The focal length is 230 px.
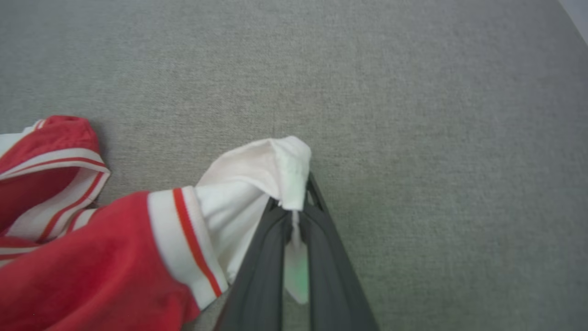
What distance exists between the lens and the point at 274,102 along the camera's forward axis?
0.566 ft

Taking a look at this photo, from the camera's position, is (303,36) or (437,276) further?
(303,36)

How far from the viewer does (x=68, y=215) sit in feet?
0.463

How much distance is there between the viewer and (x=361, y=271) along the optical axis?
136 millimetres

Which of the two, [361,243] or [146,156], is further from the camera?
[146,156]

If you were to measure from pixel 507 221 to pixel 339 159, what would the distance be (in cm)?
11.8

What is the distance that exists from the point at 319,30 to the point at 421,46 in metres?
0.090

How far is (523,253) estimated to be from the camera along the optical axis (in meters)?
0.135

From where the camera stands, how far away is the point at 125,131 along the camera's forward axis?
6.68 inches

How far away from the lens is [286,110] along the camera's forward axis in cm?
17.0

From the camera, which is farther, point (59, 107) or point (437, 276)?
point (59, 107)

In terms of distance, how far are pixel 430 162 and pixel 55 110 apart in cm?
30.4

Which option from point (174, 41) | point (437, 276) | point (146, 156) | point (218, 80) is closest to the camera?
point (437, 276)

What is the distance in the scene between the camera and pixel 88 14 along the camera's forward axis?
233mm

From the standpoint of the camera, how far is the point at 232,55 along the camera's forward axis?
0.192 m

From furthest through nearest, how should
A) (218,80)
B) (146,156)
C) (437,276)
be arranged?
1. (218,80)
2. (146,156)
3. (437,276)

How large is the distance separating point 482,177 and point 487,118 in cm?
4.9

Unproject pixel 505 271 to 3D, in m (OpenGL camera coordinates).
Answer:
(0.133, -0.068, -0.133)

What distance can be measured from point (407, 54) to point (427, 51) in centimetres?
1.9

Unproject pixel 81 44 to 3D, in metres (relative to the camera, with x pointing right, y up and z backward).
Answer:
(-0.211, 0.119, -0.212)

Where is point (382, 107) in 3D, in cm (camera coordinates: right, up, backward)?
(6.8, 4.2, -16.9)

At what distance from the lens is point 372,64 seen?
0.602ft

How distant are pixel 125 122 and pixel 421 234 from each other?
229mm
